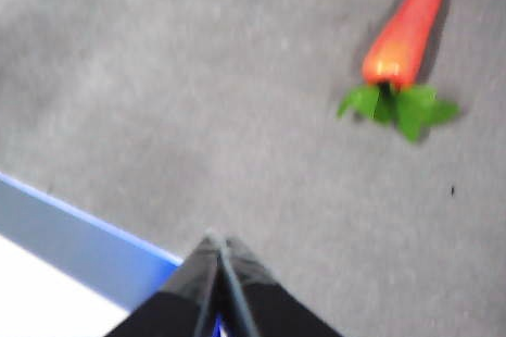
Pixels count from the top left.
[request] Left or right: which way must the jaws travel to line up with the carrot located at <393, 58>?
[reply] Right
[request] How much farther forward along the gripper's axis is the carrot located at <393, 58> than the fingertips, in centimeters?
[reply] 25.8 cm
